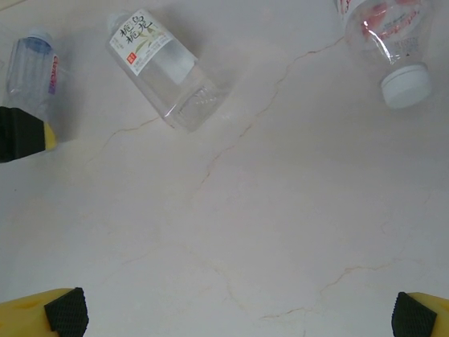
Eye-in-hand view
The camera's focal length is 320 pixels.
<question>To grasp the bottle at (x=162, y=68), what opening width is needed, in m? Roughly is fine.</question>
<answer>0.07 m</answer>
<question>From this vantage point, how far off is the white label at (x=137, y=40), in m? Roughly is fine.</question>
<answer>0.35 m</answer>
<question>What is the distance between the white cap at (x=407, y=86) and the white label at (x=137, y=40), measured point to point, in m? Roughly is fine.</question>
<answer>0.28 m</answer>
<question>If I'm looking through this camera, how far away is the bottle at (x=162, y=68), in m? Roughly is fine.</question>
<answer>0.33 m</answer>
